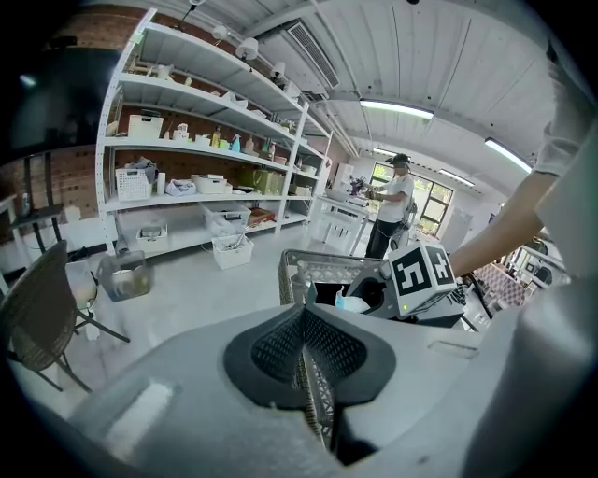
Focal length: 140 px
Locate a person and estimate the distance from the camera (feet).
x=393, y=210, 5.5 feet
